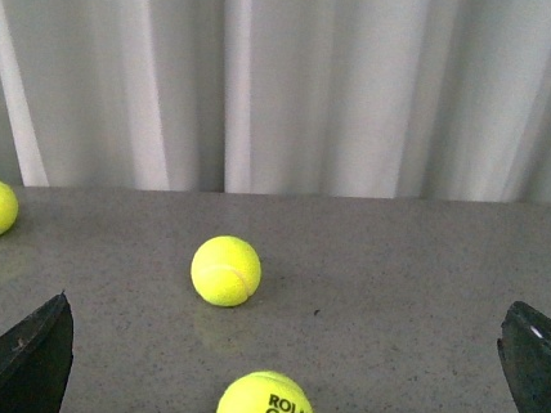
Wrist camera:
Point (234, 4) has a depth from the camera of 57cm.
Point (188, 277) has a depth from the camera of 54cm.
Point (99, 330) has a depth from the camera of 47cm.
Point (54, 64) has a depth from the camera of 61cm.
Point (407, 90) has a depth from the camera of 62cm.
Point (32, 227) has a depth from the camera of 60cm.
